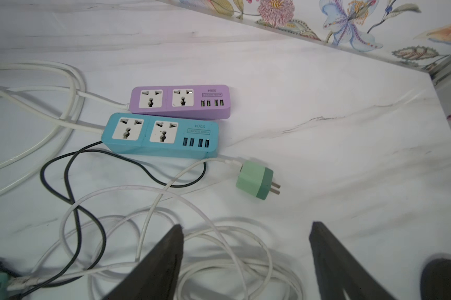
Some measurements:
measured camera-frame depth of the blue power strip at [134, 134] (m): 0.25
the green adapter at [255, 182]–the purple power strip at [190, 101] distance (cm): 16
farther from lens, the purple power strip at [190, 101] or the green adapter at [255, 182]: purple power strip
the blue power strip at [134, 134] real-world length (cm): 16
